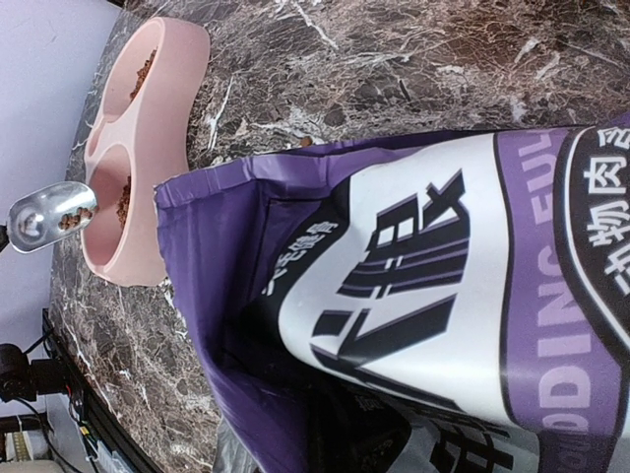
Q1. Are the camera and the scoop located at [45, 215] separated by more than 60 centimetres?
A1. no

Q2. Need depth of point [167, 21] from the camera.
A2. Close to 28.1 centimetres.

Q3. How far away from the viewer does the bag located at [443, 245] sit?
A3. The bag located at [443, 245] sits about 6.2 centimetres away.

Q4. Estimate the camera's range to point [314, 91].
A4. It's 22.3 centimetres away.

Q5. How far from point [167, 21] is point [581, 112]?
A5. 36.2 centimetres

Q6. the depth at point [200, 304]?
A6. Its depth is about 8.6 centimetres.

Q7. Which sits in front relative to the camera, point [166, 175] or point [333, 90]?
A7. The closer one is point [333, 90].

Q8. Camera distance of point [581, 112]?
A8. Estimated at 12.6 centimetres.

